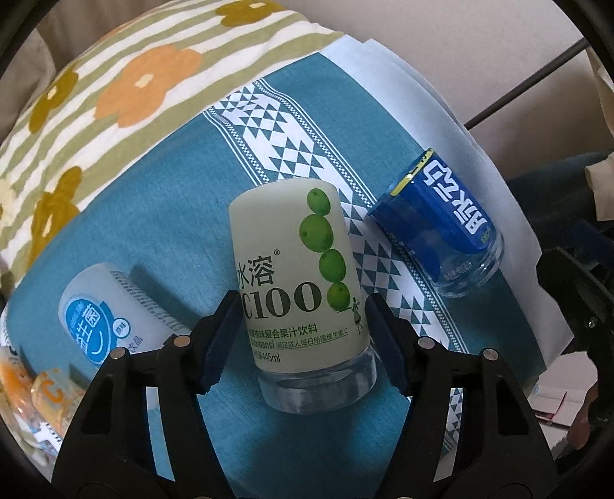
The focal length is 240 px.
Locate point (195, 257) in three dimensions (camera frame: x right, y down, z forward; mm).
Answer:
(-75, 15, 149)

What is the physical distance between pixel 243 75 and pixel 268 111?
0.319 m

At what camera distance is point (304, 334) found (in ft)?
0.295

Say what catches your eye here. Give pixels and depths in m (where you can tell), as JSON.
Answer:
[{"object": "pale green cup", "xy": [296, 284], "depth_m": 0.094}, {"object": "teal cloth", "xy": [184, 200], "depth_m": 0.156}, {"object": "white-and-blue cup", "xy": [104, 315]}]

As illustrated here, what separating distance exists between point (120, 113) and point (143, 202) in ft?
1.404

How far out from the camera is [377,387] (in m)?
0.145

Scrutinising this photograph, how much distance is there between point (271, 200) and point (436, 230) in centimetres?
9.1

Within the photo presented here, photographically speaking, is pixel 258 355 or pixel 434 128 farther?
pixel 434 128

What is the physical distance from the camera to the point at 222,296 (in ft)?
0.480

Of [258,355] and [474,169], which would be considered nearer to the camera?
[258,355]

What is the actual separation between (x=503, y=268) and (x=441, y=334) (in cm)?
7.6

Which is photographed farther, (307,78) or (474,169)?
(307,78)

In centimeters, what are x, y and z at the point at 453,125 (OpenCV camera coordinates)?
(11.7, -8.7, 14.6)

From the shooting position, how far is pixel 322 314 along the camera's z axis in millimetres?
92

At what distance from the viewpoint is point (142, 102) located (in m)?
0.364

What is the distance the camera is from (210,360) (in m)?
0.071

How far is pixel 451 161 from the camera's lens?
0.161 meters

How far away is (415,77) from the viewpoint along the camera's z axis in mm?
163
